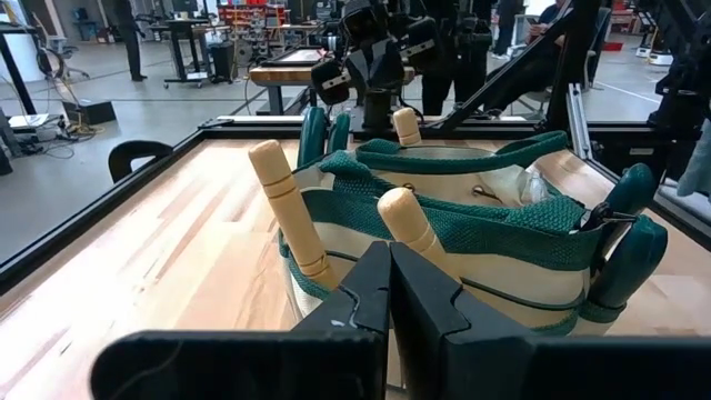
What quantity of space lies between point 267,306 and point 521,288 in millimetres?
229

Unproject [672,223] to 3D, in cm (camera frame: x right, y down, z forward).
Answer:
(38.5, 2.5, 43.4)

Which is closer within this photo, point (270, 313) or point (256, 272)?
point (270, 313)

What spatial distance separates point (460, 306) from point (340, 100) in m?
0.515

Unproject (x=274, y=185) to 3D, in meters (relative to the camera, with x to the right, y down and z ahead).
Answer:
(-0.040, -0.009, 0.173)

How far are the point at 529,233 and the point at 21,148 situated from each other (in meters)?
4.559

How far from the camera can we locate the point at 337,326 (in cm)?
6.0

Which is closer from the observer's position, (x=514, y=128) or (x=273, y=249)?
(x=273, y=249)

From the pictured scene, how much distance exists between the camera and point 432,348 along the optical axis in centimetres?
6.6

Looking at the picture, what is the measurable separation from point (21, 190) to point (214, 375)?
353.7cm

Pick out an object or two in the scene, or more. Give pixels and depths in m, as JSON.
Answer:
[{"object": "bag", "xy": [478, 261], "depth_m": 0.174}]

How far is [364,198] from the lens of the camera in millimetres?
193

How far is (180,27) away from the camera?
4.837 metres

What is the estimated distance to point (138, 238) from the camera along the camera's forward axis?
1.398 ft

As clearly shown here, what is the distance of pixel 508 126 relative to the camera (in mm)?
754

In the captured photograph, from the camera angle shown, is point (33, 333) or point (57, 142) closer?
point (33, 333)

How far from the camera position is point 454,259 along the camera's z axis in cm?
17.7

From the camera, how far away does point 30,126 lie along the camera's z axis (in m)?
3.478
